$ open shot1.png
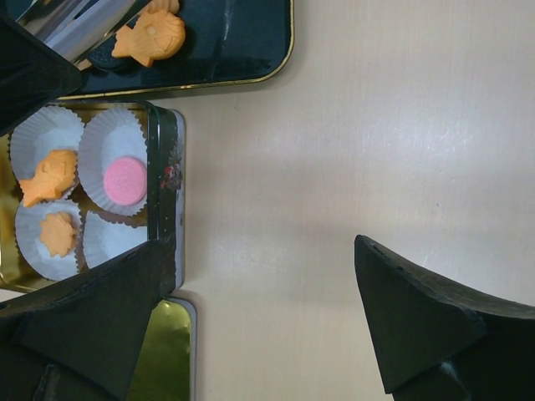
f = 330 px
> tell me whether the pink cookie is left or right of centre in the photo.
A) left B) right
A) left
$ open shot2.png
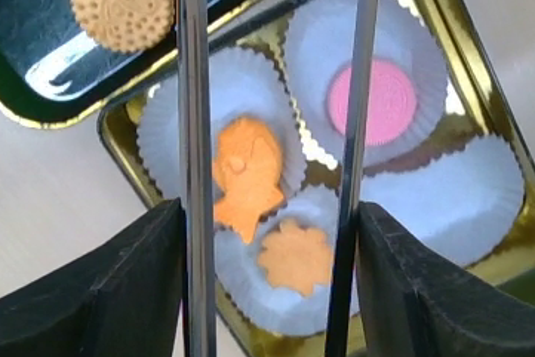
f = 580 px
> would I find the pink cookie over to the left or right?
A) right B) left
A) right
